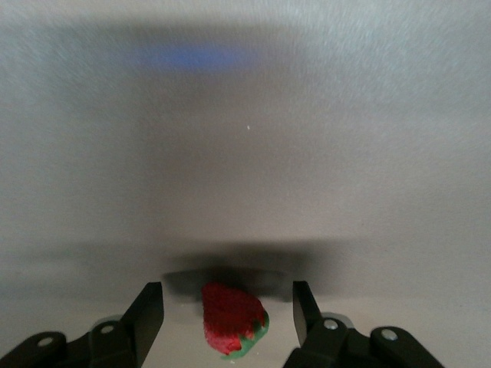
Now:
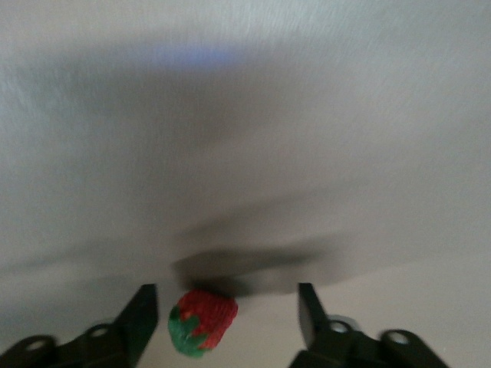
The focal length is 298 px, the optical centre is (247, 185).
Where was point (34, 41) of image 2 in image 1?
[389, 121]
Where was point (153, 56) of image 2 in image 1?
[481, 159]
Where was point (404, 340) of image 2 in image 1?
on the gripper
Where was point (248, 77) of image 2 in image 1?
out of view
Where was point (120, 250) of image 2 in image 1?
[335, 305]
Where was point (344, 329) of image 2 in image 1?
on the gripper
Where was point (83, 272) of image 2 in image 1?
[287, 316]
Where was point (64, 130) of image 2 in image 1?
[359, 197]
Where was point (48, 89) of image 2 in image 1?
[371, 161]
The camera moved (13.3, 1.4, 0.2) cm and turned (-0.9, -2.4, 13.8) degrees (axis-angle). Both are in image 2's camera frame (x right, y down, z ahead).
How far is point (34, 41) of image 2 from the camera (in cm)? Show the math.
Same point in image 1: (389, 121)
Lens distortion: small
Corrected for the turn = (389, 121) rotated by (0.9, 2.4, -13.8) degrees = (385, 80)
Parallax in x = 385 − 34 = 351 px
Pixels from centre = 385 − 247 = 138 px
Depth = (focal length × move right − pixels from centre × move ahead) ÷ parallax = (298 × 13.3 − 138 × 0.2) ÷ 351 = (3963.4 − 27.6) ÷ 351 = 3935.8 ÷ 351 = 11.2 cm
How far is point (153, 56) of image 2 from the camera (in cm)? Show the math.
Same point in image 1: (481, 159)
Lens distortion: small
Corrected for the turn = (481, 159) rotated by (0.9, 2.4, -13.8) degrees = (488, 95)
Parallax in x = 488 − 153 = 335 px
Pixels from centre = 488 − 247 = 241 px
Depth = (focal length × move right − pixels from centre × move ahead) ÷ parallax = (298 × 13.3 − 241 × 0.2) ÷ 335 = (3963.4 − 48.2) ÷ 335 = 3915.2 ÷ 335 = 11.7 cm
